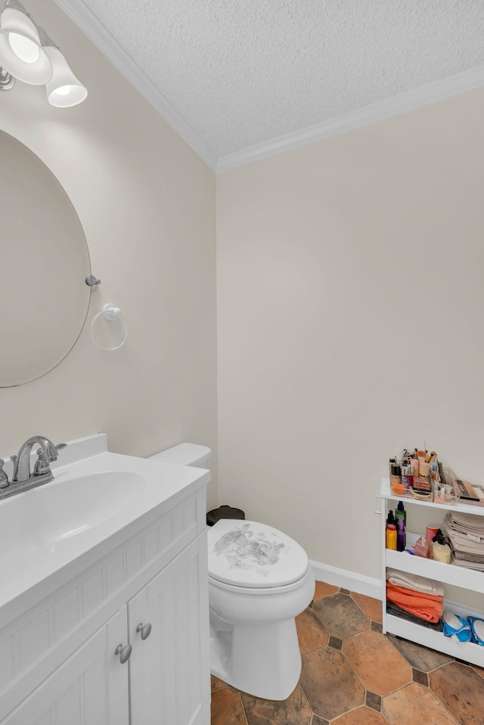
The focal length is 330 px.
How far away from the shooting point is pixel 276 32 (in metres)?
1.31

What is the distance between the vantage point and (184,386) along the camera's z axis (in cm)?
180

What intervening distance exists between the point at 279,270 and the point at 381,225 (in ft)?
1.86

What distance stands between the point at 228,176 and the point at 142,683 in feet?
7.61

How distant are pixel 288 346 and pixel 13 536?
1465 mm

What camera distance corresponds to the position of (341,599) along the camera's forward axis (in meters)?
1.72

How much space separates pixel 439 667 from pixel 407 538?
46 cm

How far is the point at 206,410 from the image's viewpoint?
2.01 meters

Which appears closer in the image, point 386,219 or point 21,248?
point 21,248

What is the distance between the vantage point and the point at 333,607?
1.67m

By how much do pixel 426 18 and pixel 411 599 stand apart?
235 centimetres

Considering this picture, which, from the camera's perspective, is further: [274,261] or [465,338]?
[274,261]

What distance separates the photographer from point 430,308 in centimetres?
157

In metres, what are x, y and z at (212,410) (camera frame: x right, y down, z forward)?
(-0.19, 0.30, 2.08)

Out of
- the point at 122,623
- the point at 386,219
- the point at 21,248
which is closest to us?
the point at 122,623

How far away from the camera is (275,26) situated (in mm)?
1285

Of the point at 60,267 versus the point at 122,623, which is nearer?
the point at 122,623

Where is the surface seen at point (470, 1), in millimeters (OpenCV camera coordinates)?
(825, -1305, 1198)

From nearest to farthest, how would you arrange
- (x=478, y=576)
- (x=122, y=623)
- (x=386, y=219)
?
(x=122, y=623)
(x=478, y=576)
(x=386, y=219)

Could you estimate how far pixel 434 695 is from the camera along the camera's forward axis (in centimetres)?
123

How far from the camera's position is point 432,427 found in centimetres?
158

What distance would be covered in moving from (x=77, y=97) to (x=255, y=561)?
1738 mm

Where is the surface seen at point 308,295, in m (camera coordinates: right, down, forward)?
(0.37, -0.37, 1.85)
